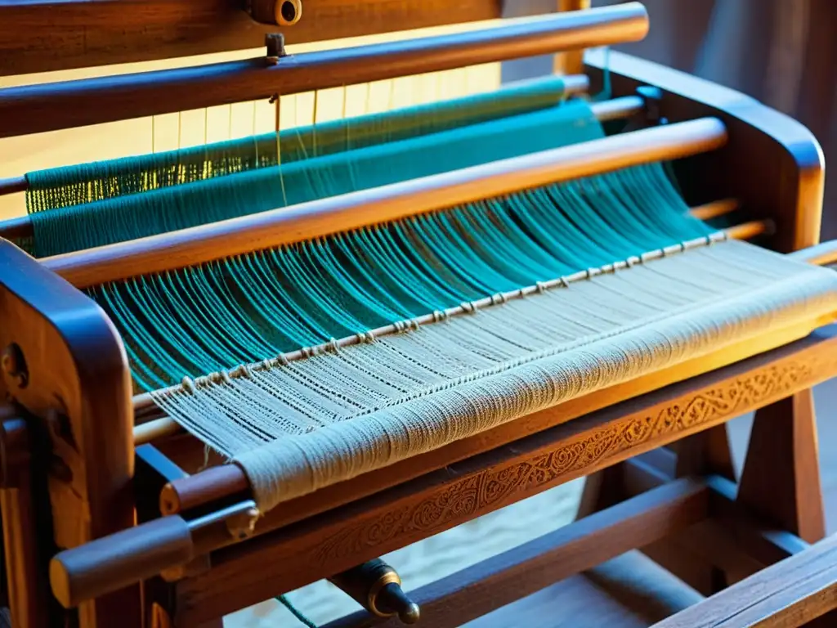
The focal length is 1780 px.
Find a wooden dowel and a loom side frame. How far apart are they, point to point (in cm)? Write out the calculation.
Wooden dowel: at (384, 204), depth ≈ 179.6 cm
Loom side frame: at (749, 144), depth ≈ 203.2 cm
Difference across the image ≈ 42.0 cm
Depth difference = 203.2 - 179.6 = 23.6 cm
Distance = sqrt(difference across the image^2 + depth difference^2) = sqrt(42.0^2 + 23.6^2) = 48.2 cm
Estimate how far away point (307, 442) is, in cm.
152.0
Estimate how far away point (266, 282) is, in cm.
175.4
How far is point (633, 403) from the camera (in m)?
1.776
